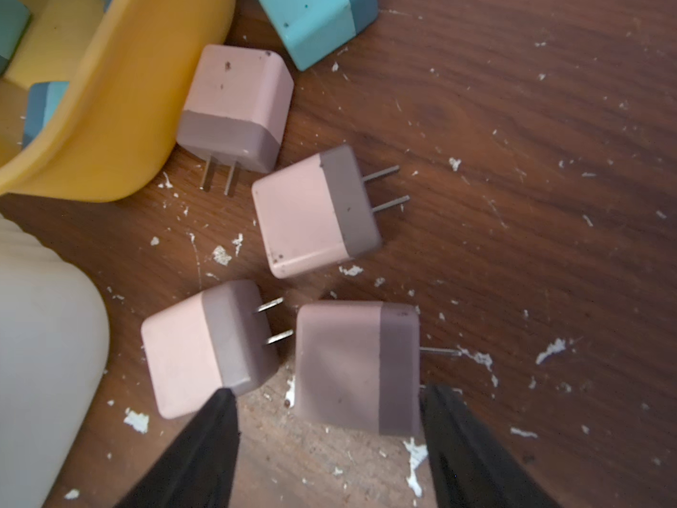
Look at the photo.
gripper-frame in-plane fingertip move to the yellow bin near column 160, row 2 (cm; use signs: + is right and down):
-6.1, -10.4
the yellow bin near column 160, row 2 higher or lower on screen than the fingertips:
higher
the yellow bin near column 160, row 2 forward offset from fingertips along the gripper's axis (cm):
7.9
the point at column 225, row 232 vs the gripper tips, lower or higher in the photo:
higher
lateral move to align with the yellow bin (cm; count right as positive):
-6.1
